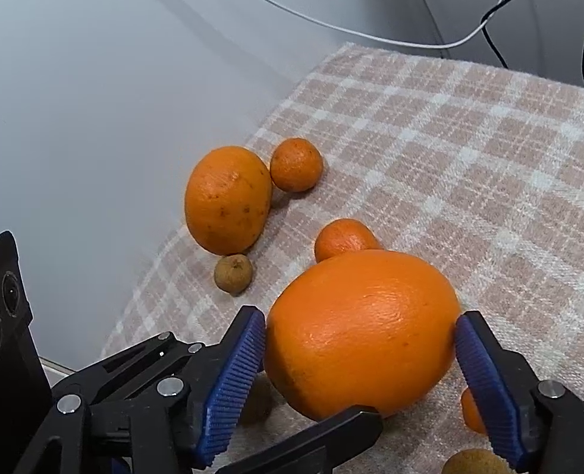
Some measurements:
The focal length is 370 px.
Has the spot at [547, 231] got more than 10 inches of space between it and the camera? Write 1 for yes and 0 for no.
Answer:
0
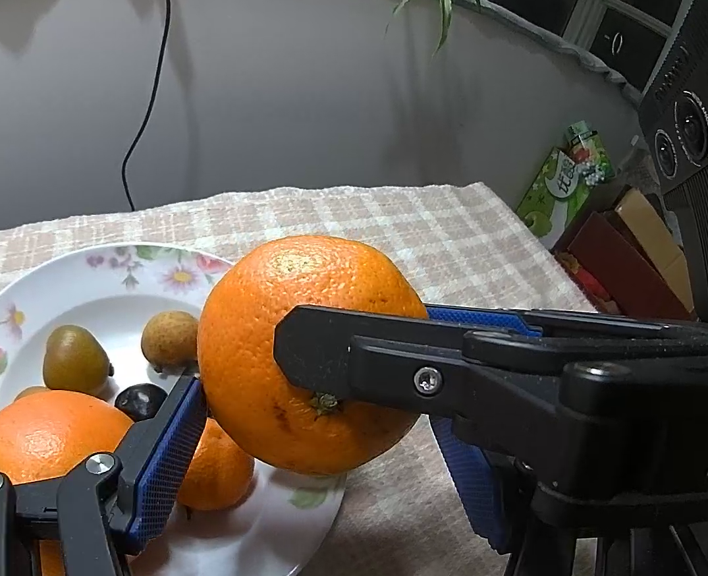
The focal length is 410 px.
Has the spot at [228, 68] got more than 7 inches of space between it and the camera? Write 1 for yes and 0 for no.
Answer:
1
